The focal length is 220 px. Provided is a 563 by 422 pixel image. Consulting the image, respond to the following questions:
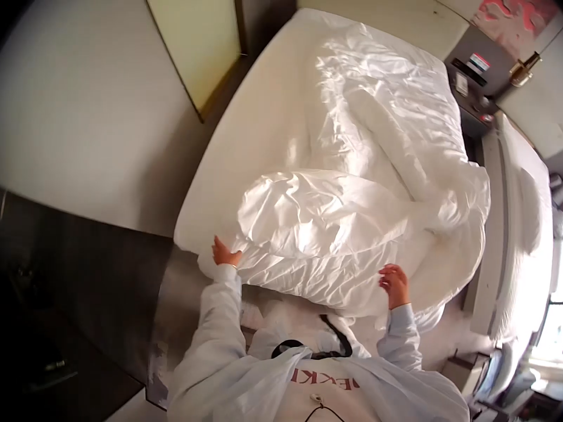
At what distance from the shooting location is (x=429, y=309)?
62.5 centimetres

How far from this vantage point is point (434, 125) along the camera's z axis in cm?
86.9

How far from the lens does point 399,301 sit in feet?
1.386

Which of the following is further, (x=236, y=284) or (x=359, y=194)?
(x=359, y=194)

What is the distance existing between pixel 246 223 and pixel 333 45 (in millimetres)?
1084

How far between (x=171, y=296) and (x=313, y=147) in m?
1.262

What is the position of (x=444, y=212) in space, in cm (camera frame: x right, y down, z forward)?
(62.1, 0.7, 65.1)

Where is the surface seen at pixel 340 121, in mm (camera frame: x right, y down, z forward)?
(228, -350, 768)

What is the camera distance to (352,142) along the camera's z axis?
2.486 feet

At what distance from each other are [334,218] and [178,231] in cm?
62.3

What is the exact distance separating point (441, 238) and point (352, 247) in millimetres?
396

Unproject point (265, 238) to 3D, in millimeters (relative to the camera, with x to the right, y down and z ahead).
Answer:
(-49, 85, 671)

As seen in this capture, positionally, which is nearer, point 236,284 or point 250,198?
point 236,284

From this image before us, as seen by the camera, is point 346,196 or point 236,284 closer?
point 236,284

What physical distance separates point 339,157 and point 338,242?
11.84 inches

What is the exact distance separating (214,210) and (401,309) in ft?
2.251

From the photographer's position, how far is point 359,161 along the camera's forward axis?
760 millimetres

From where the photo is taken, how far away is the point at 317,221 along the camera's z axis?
70.6 cm

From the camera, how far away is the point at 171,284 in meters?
1.232

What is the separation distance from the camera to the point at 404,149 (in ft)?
2.648

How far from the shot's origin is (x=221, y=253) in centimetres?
63.9
